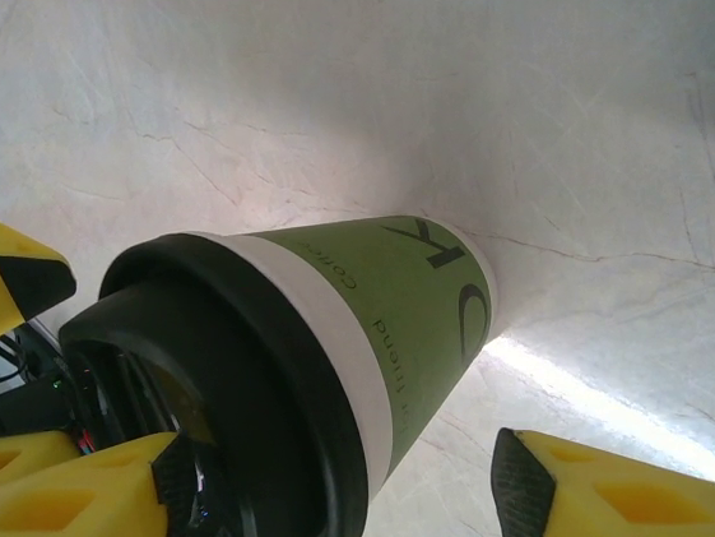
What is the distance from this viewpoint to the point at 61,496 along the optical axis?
0.069 meters

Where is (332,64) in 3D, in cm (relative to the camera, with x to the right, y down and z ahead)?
(-1.1, -8.5, 20.7)

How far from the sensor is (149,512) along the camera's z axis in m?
0.073

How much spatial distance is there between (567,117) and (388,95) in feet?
0.221

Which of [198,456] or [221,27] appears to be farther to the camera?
[221,27]

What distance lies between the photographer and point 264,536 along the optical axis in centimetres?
9.0

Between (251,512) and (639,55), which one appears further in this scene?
(639,55)

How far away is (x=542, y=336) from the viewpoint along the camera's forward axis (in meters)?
0.184

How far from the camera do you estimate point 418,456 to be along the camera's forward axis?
23.2 centimetres

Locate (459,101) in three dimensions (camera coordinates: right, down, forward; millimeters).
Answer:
(36, -60, 180)

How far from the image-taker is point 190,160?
273mm

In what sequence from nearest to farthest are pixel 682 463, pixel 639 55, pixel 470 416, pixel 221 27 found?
pixel 639 55 → pixel 682 463 → pixel 470 416 → pixel 221 27

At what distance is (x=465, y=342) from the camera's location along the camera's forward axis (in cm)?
15.4

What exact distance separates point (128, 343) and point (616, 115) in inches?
5.88

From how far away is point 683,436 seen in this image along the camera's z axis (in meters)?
0.166

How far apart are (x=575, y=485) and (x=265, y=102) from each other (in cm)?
20.8

